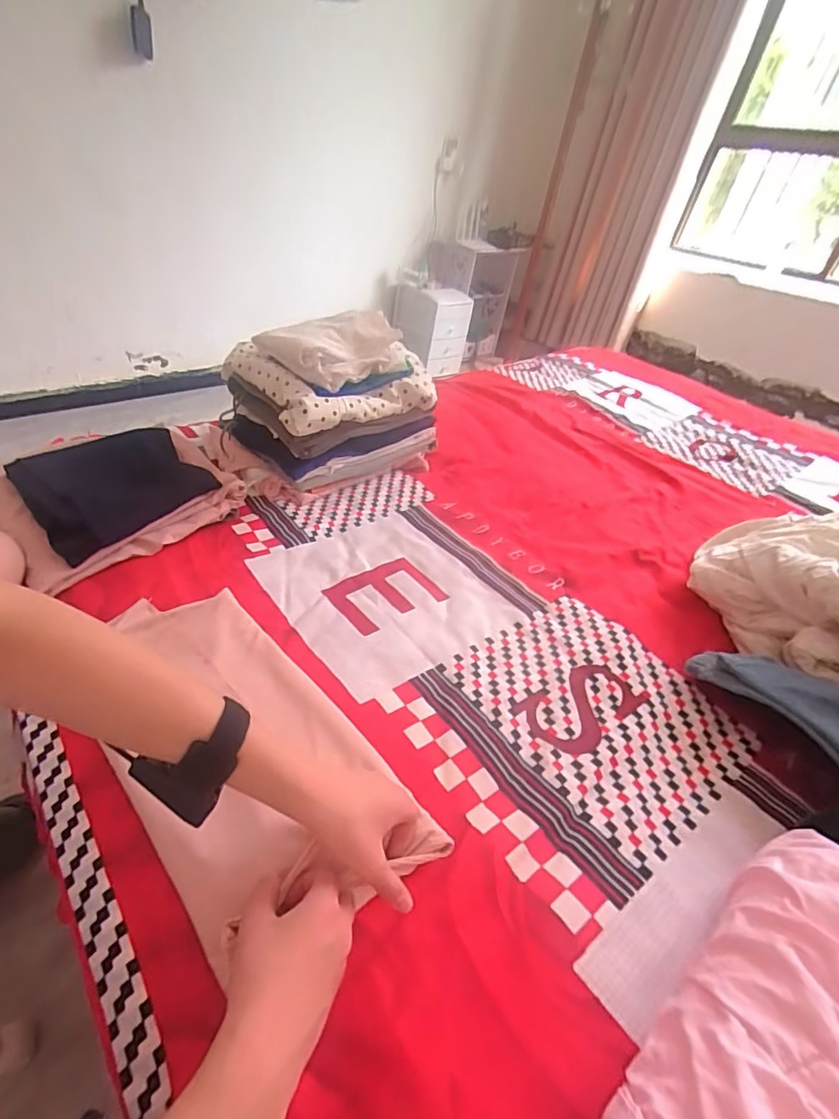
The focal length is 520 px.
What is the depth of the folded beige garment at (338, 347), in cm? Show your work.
Edges: (271, 359), (397, 329)
Actual size ≈ 23.8 cm
Apparent size = √((397 − 271)² + (359 − 329)²) = 130 px
Depth = focal length × actual size / apparent size = 520 × 23.8 / 130 = 95.2 cm
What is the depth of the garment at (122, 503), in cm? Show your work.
Edges: (55, 553), (208, 468)
Actual size ≈ 28.0 cm
Apparent size = √((208 − 55)² + (553 − 468)²) = 175 px
Depth = focal length × actual size / apparent size = 520 × 28.0 / 175 = 83.2 cm
